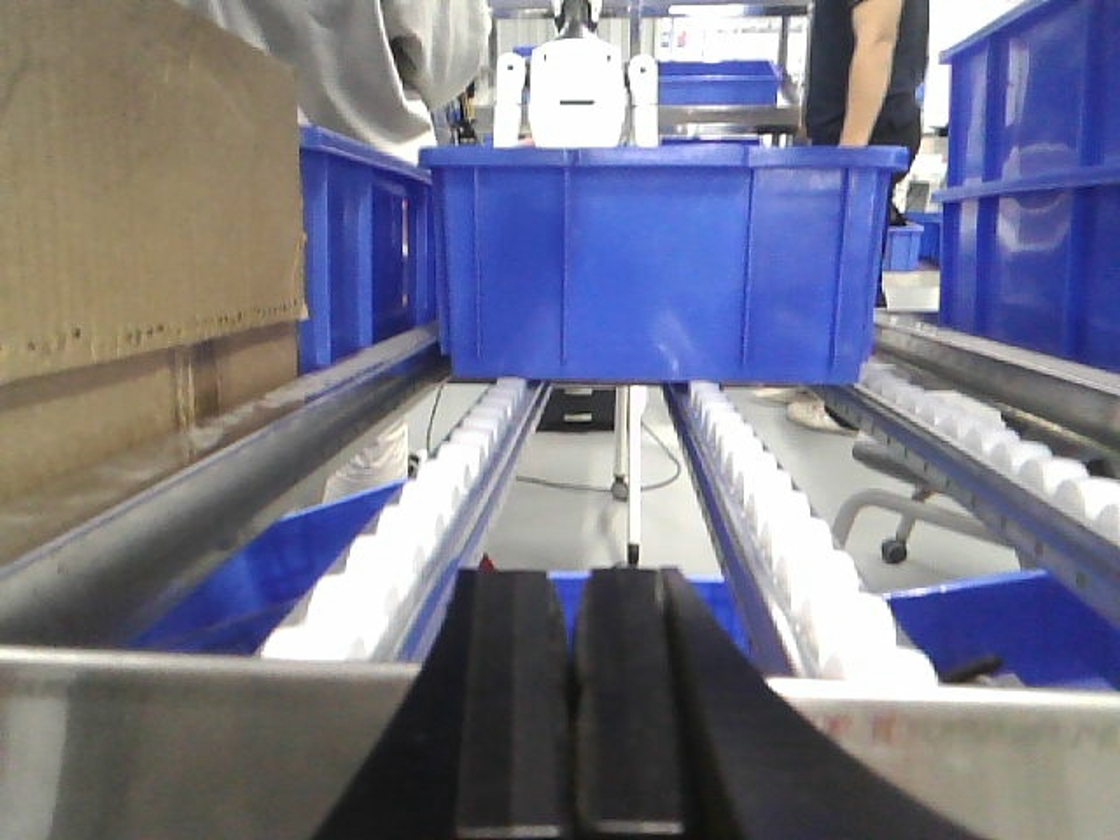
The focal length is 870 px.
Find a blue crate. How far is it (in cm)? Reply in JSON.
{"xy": [672, 263], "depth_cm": 63.6}
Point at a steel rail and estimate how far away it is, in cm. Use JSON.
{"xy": [174, 734], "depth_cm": 17.4}
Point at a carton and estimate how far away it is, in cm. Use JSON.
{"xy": [142, 191], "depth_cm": 35.9}
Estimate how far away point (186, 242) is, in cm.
38.7
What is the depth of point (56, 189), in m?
0.309
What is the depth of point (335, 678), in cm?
17.1
